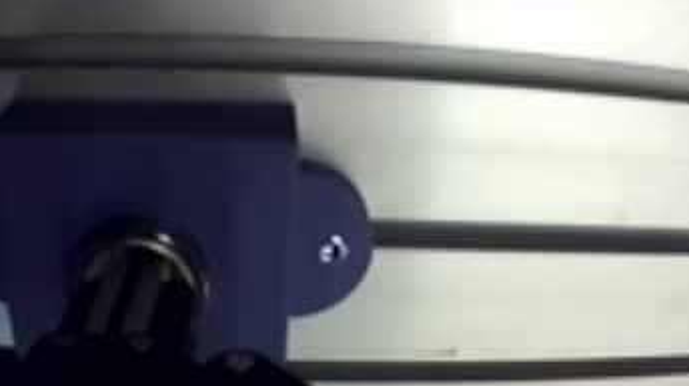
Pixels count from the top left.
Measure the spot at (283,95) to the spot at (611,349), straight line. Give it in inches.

5.4

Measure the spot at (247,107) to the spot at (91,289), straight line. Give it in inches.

2.4

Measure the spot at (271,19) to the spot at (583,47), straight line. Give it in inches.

3.2

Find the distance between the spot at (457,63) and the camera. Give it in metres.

0.199

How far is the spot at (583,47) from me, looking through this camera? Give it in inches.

7.7

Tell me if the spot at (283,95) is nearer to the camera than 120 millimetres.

no

